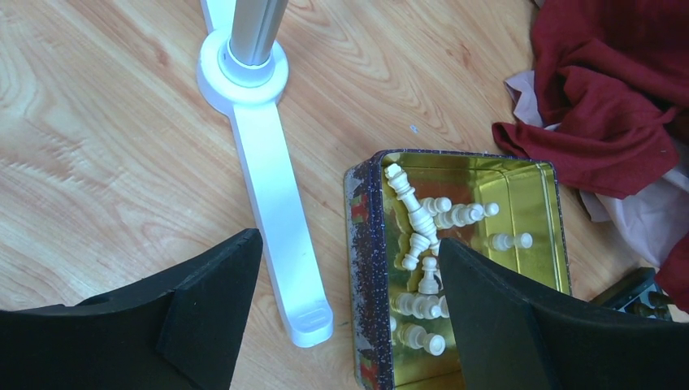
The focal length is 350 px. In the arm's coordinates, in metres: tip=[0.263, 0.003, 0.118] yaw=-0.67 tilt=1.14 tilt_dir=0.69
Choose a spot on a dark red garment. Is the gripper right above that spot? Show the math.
Dark red garment: pixel (639, 28)
Where the gripper would land: (294, 253)
Offset right in the picture: about 0.327 m
Offset up in the picture: about 0.233 m
Picture right, in the arm's axes = (cos(yaw), sin(yaw)) = (cos(-0.67), sin(-0.67)) = (0.784, -0.621)
Picture up, in the arm's axes = (-sin(yaw), cos(yaw)) = (0.621, 0.784)
Move = offset right * picture right + offset up * picture up = 0.327 * (0.784, -0.621) + 0.233 * (0.621, 0.784) = (0.401, -0.020) m
Target = tip + move = (0.263, 0.003) + (0.401, -0.020) = (0.664, -0.017) m
Length of the move = sqrt(0.401^2 + (-0.020)^2) = 0.401 m
Lined up (within 0.02 m)? 0.401 >= 0.02, so no
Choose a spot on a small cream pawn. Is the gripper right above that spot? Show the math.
Small cream pawn: pixel (419, 243)
Where the gripper would land: (294, 253)
Offset right in the picture: about 0.098 m
Offset up in the picture: about 0.011 m
Picture right, in the arm's axes = (cos(yaw), sin(yaw)) = (cos(-0.67), sin(-0.67)) = (0.784, -0.621)
Picture up, in the arm's axes = (-sin(yaw), cos(yaw)) = (0.621, 0.784)
Move = offset right * picture right + offset up * picture up = 0.098 * (0.784, -0.621) + 0.011 * (0.621, 0.784) = (0.084, -0.052) m
Target = tip + move = (0.263, 0.003) + (0.084, -0.052) = (0.347, -0.049) m
Length of the move = sqrt(0.084^2 + (-0.052)^2) = 0.099 m
Lined up (within 0.02 m)? 0.099 >= 0.02, so no
